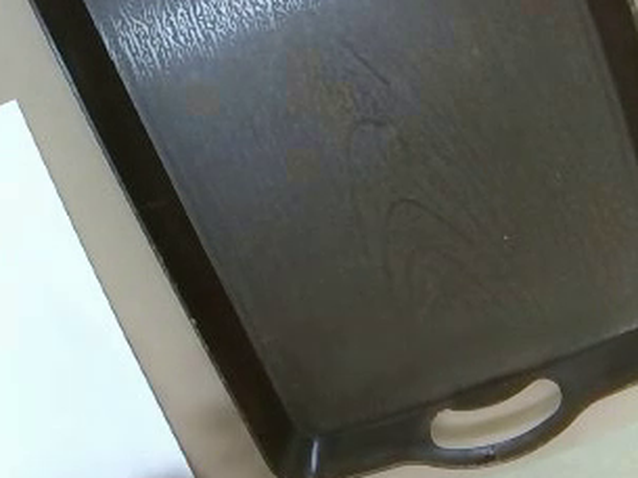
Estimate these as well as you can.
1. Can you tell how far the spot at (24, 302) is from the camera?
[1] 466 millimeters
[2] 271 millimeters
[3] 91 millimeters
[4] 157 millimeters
[1]
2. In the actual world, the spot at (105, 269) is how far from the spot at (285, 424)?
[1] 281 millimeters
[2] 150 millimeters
[2]
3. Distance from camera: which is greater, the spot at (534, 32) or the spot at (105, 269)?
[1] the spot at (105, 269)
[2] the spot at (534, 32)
[1]
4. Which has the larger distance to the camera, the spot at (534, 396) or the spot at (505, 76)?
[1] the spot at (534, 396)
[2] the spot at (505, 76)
[1]
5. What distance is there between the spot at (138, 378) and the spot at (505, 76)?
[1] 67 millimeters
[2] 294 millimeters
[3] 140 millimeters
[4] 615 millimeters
[2]
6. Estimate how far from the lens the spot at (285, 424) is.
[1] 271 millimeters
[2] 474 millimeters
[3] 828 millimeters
[2]
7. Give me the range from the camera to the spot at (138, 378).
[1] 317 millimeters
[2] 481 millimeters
[2]
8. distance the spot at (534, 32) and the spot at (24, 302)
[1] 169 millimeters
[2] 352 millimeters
[2]
